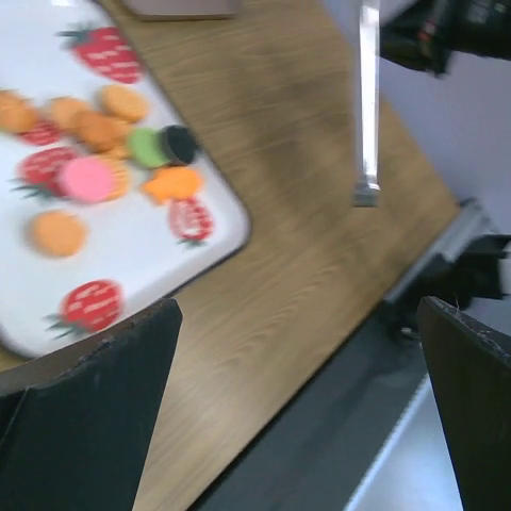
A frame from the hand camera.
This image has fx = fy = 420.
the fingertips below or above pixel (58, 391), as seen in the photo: Above
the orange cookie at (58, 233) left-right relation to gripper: Left
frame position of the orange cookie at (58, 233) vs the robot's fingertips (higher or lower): Higher
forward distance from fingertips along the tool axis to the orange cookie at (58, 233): 16.2 centimetres
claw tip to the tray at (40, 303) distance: 29.0 centimetres
